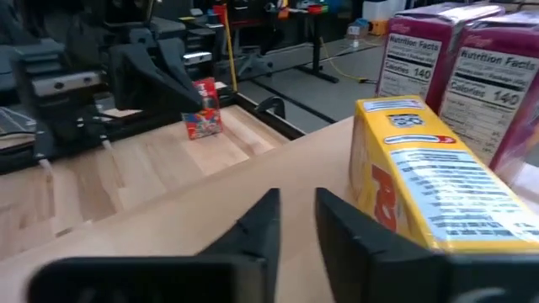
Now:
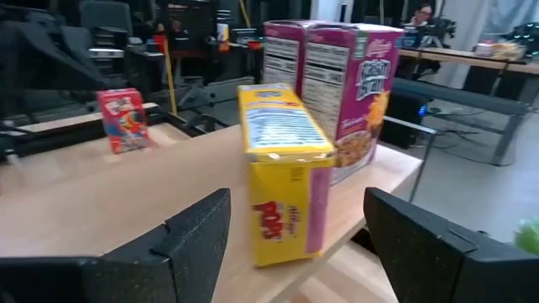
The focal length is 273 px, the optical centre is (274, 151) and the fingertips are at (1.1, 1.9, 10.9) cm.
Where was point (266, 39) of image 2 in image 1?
[391, 37]
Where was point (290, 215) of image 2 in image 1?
out of view
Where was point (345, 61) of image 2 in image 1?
[529, 76]
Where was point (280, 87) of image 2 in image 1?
[414, 104]
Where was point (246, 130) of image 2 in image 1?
[407, 194]
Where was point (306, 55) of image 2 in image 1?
[455, 63]
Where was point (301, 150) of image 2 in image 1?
[511, 248]
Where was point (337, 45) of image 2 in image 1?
[517, 54]
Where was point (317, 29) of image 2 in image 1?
[482, 29]
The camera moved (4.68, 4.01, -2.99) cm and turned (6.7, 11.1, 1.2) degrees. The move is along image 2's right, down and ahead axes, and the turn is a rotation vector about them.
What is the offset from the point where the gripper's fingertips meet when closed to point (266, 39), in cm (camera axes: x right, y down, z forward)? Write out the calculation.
In image 1: (391, 37)
Lens distortion: small
Corrected for the turn = (391, 37) rotated by (-6.7, -11.1, -1.2) degrees = (327, 77)
Shift in x = 327 - 266 = 61 px
Pixels from centre = 327 - 274 = 53 px
Depth = (focal length * move right - pixels from centre * move ahead) / shift = (273 * 4.68 - 53 * (-2.99)) / 61 = (1277.64 - (-158.47)) / 61 = 1436.11 / 61 = 23.5 cm
Right of the camera = (x - centre x) * depth / focal length = (266 - 274) * 23.5 / 273 = -0.7 cm
Down from the camera = (y - centre y) * depth / focal length = (39 - 151) * 23.5 / 273 = -9.6 cm
Offset = (right, down, depth) - fingertips = (-0.7, -9.6, 23.5) - (1.1, 1.9, 10.9) = (-1.8, -11.5, 12.6) cm
If I closed now, would that point be between the fingertips? no
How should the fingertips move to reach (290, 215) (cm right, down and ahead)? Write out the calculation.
In image 1: out of view, so can't triangulate
Estimated depth: about 13.5 cm
Right of the camera = (x - centre x) * depth / focal length = (290 - 274) * 13.5 / 273 = 0.8 cm
Down from the camera = (y - centre y) * depth / focal length = (215 - 151) * 13.5 / 273 = 3.2 cm
Offset = (right, down, depth) - fingertips = (0.8, 3.2, 13.5) - (1.1, 1.9, 10.9) = (-0.3, 1.3, 2.6) cm
If I closed now, would that point be between the fingertips? no
